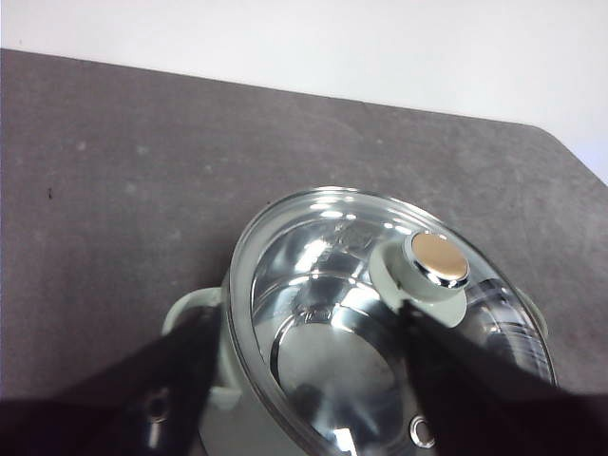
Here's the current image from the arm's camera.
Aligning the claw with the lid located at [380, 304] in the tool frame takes 45 millimeters to the right and 72 millimeters down.
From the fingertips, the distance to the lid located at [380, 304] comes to 154 millimeters.
